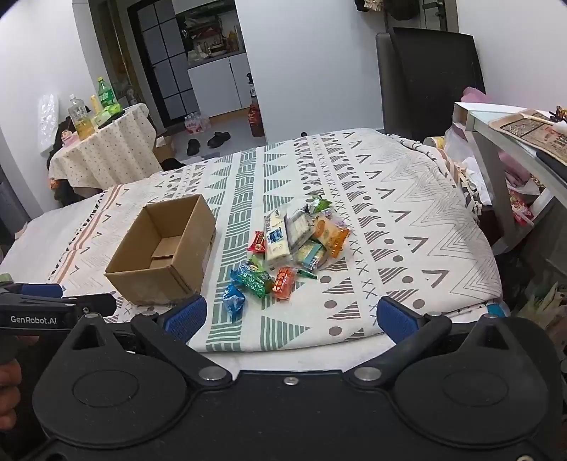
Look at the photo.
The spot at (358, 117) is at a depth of 1661mm.
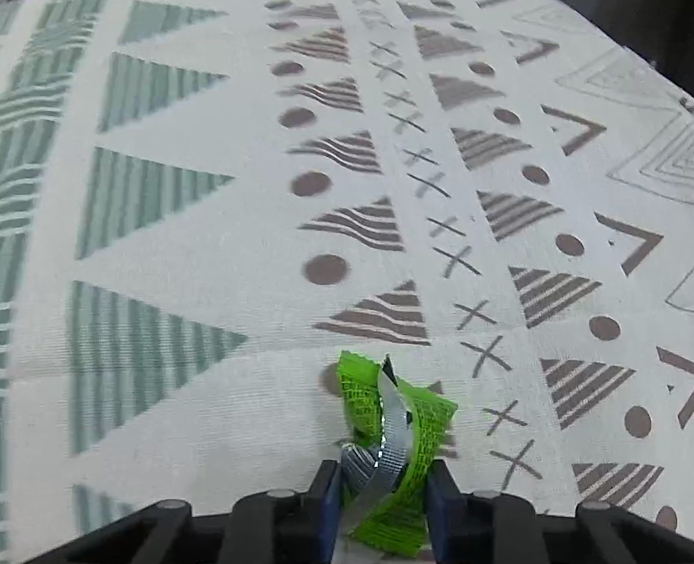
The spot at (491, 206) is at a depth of 234mm.
